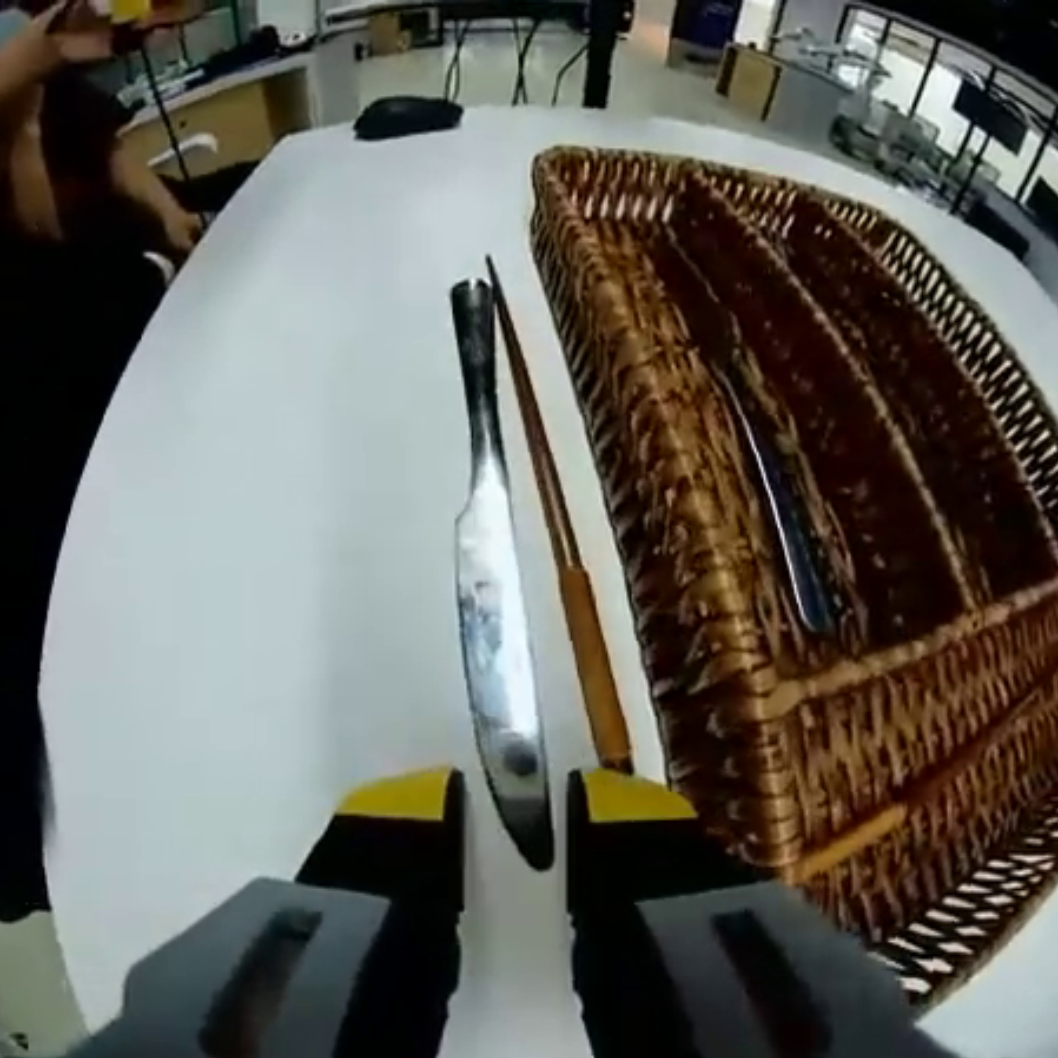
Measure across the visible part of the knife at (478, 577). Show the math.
True size: about 1.9 cm
Endpoints: (456, 580), (519, 573)
Size in pixels = sqrt((519 - 456)^2 + (580 - 573)^2) = 63 px
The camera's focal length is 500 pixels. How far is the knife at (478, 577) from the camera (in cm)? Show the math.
Depth = focal length * true size / size in pixels = 500 * 1.9 / 63 = 15.1 cm
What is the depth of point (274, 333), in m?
0.199
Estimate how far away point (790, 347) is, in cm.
16.2
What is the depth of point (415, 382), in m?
0.182
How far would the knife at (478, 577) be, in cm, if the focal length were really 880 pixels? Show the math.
Depth = focal length * true size / size in pixels = 880 * 1.9 / 63 = 26.5 cm
